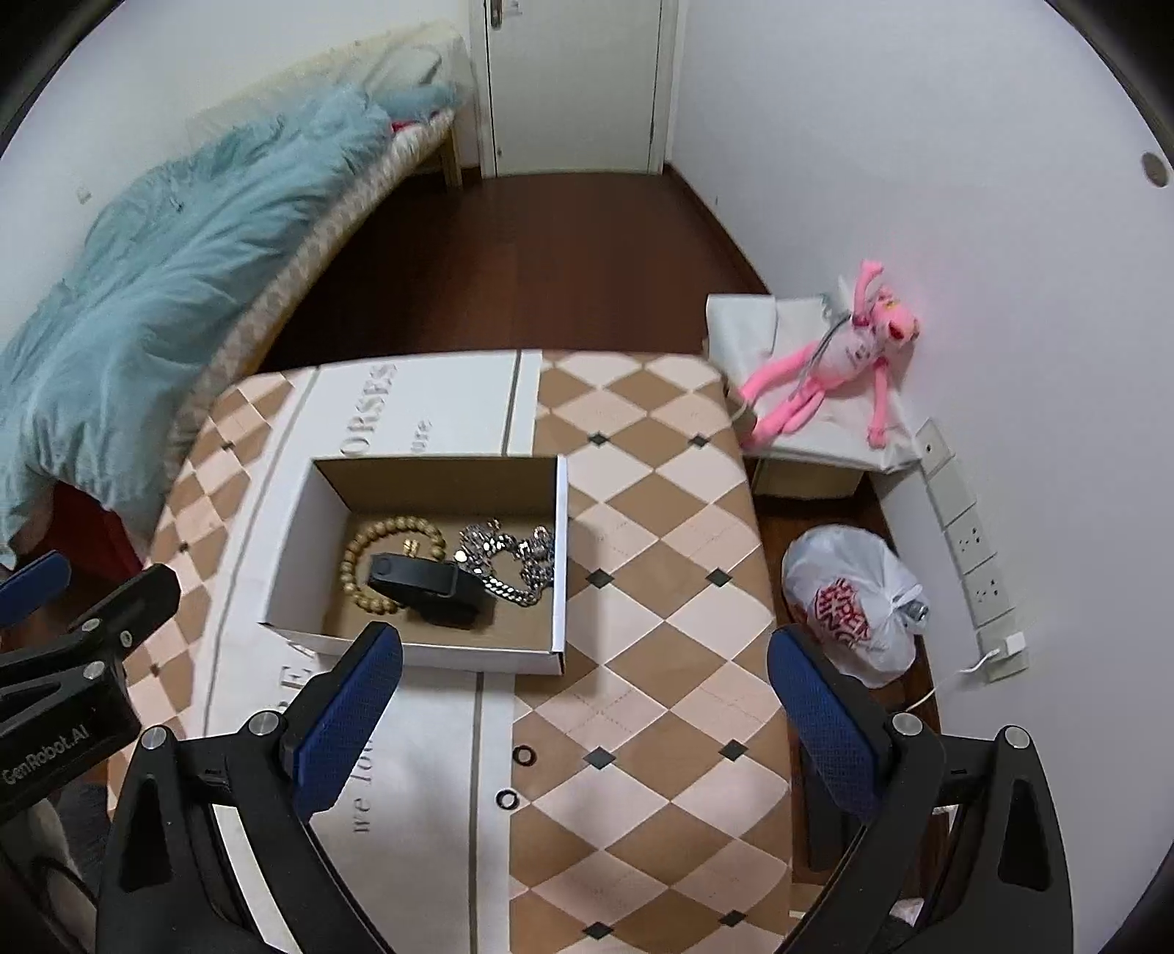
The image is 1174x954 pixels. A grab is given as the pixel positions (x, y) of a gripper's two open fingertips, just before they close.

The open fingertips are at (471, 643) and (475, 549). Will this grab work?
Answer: Yes

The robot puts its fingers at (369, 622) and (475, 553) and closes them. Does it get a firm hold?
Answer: Yes

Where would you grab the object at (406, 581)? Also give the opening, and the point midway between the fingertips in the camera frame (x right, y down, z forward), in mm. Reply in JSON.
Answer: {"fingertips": [[419, 635], [425, 547]], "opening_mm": 61, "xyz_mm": [-102, 58, 272]}

